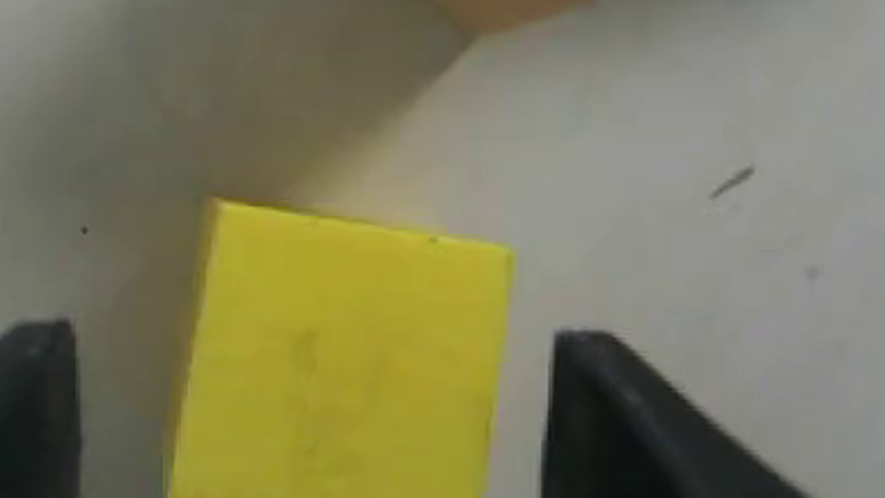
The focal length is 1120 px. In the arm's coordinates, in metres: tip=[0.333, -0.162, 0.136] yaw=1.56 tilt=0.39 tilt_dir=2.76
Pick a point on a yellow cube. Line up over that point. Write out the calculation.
Yellow cube: at (342, 375)
Spot straight below the gripper: (250, 284)
Error right in the image ≈ 0.017 m
Error up in the image ≈ -0.017 m
Image right, in the arm's axes = (cos(yaw), sin(yaw)) = (cos(1.56), sin(1.56)) = (0.011, 1.000)
Image up, in the arm's axes = (-sin(yaw), cos(yaw)) = (-1.000, 0.011)
Move = error right * image right + error up * image up = 0.017 * (0.011, 1.000) + (-0.017) * (-1.000, 0.011) = (0.017, 0.017) m
New position = tip + move = (0.333, -0.162) + (0.017, 0.017) = (0.350, -0.145) m
Length of the move = sqrt(0.017^2 + 0.017^2) = 0.024 m
Lined up already (within 0.02 m)? 0.024 >= 0.02, so no
